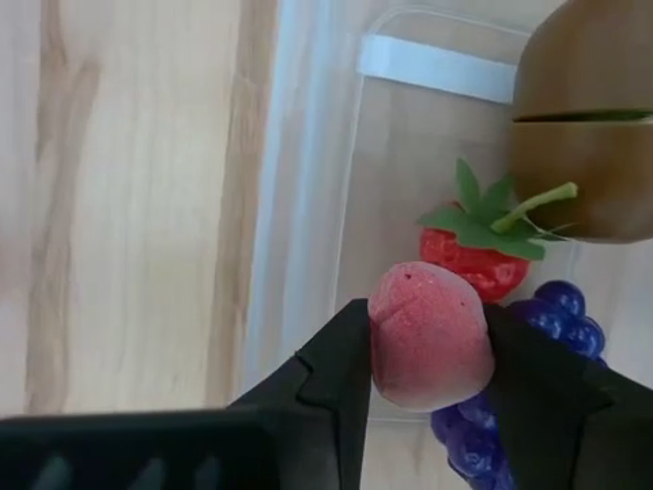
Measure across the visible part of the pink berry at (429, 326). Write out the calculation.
Physical span: about 3.0 cm
Edges: (425, 263), (436, 408)
Span in the image = sqrt((436 - 425)^2 + (408 - 263)^2) = 145 px
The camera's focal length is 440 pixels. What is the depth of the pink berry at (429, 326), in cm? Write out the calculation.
Depth = focal length * physical span / span in the image = 440 * 3.0 / 145 = 9.1 cm
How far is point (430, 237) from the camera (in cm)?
12.2
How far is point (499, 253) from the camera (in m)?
0.115
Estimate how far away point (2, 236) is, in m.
0.116
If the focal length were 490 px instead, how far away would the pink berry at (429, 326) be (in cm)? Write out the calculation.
Depth = focal length * physical span / span in the image = 490 * 3.0 / 145 = 10.1 cm
